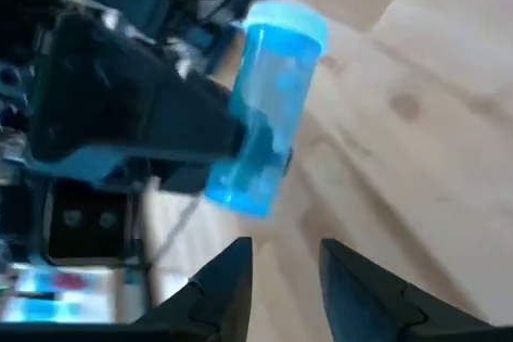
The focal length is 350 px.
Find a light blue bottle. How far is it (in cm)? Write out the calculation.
Location: (284, 27)
Edges: (230, 99), (299, 114)
Span in pixels = sqrt((299 - 230)^2 + (114 - 99)^2) = 71 px
True span ≈ 2.3 cm
Distance = focal length * true span / span in pixels = 350 * 2.3 / 71 = 11.3 cm
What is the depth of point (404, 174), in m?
0.274
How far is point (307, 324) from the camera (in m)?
0.315
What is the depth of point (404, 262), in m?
0.257
